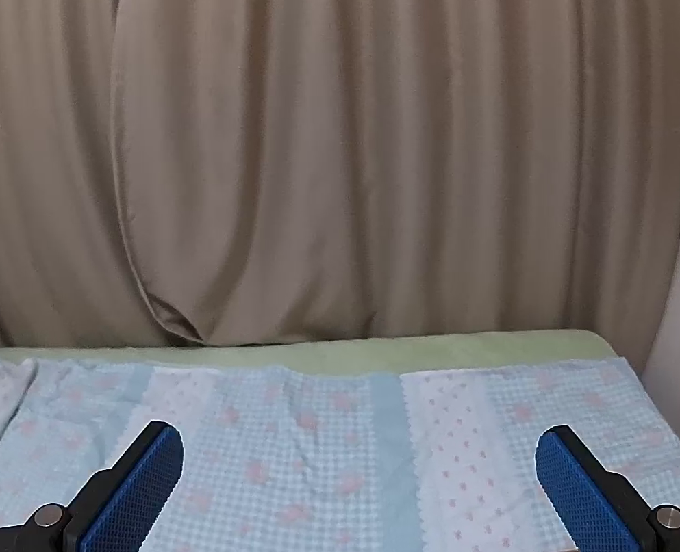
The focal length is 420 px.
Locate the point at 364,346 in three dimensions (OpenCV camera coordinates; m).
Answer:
(0.060, 0.171, 1.019)

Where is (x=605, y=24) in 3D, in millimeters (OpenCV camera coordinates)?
(582, -588, 688)

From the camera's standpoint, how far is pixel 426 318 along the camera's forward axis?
1066 mm

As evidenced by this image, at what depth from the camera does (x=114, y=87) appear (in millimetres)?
820

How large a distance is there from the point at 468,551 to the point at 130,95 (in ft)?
3.67

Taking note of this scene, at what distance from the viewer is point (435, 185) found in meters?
0.93

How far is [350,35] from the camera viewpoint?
80.1 centimetres

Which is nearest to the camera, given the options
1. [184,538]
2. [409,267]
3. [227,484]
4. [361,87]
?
[184,538]

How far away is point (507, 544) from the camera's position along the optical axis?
0.51m

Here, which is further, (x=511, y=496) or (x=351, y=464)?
(x=351, y=464)

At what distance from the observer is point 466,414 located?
77.4 centimetres

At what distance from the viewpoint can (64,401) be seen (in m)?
0.86

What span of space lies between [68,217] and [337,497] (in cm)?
101.3

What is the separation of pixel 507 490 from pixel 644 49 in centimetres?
97.0

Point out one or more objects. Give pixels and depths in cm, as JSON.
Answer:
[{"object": "bed", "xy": [293, 505], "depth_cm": 61.5}]

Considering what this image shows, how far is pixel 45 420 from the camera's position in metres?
0.79

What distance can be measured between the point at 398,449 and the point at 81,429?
696mm

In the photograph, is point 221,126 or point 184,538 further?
point 221,126
